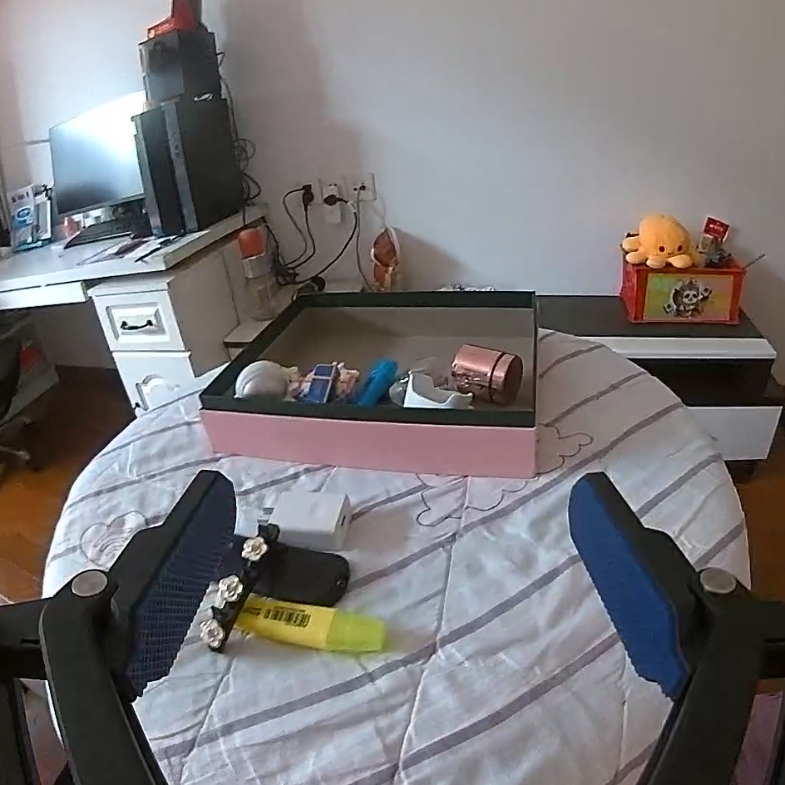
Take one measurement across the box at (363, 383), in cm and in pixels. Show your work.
Physical size ~ 29.7 cm
Opposite edges: (211, 383), (536, 385)
Apparent size = sqrt((536 - 211)**2 + (385 - 383)**2) = 325 px
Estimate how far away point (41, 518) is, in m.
1.316
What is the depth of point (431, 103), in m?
1.319
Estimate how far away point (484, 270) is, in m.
1.498
